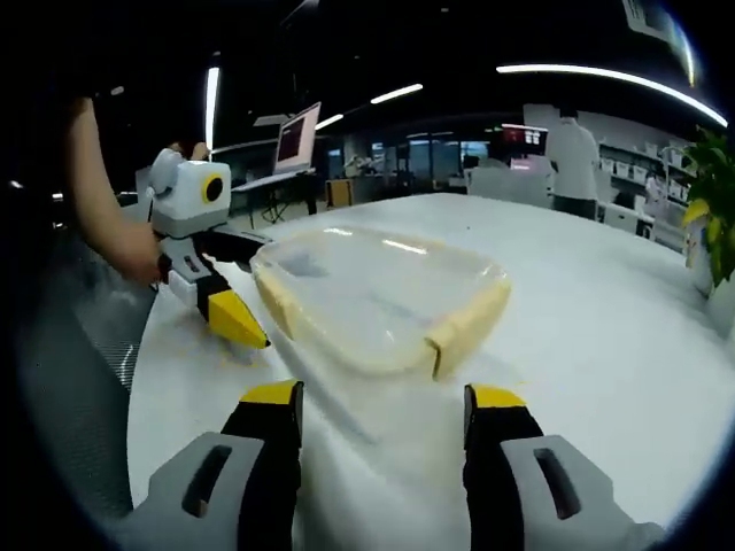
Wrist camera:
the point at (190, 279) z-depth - 14 centimetres.
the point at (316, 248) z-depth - 21 centimetres.
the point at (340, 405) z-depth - 14 centimetres.
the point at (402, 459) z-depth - 10 centimetres.
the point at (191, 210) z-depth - 16 centimetres.
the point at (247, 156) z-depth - 464 centimetres.
